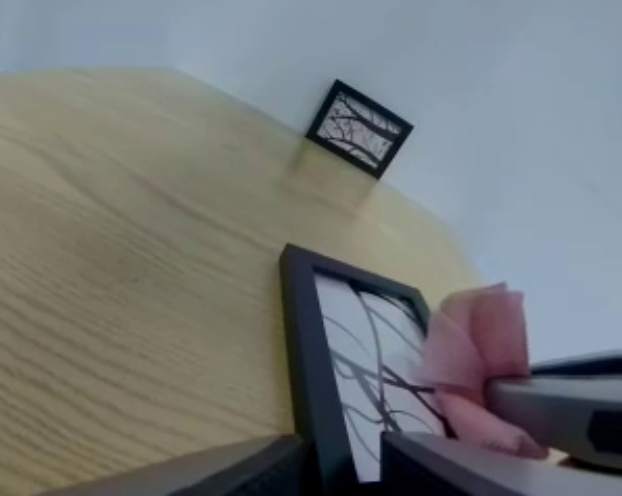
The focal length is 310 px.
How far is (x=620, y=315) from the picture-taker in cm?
57.7

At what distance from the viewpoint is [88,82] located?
0.294 m

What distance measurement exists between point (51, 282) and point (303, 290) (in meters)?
0.118

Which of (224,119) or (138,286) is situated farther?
(224,119)

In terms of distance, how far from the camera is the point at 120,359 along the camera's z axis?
0.333ft

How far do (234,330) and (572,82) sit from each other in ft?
2.095

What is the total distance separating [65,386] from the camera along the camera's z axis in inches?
3.29

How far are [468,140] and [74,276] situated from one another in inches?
22.02

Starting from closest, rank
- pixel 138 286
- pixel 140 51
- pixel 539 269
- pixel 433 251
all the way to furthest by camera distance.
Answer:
1. pixel 138 286
2. pixel 433 251
3. pixel 140 51
4. pixel 539 269

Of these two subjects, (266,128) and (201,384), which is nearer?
(201,384)

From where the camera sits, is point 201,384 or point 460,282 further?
point 460,282

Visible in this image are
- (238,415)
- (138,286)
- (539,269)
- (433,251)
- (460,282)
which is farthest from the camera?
(539,269)

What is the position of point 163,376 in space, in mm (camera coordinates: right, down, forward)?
(-54, 46, 105)

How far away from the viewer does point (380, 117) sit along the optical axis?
0.496 m

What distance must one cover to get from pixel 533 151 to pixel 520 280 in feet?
0.898

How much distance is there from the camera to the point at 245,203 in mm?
239

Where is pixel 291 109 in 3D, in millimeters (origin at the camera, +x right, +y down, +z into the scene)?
(-35, -236, 518)

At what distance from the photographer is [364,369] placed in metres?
0.144

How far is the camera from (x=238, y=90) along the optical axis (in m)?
0.515

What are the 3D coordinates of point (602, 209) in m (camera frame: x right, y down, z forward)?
(0.579, -0.090, 0.486)

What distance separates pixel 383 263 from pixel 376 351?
0.125 m

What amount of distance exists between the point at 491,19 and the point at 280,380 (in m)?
0.583

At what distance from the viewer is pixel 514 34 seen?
400mm
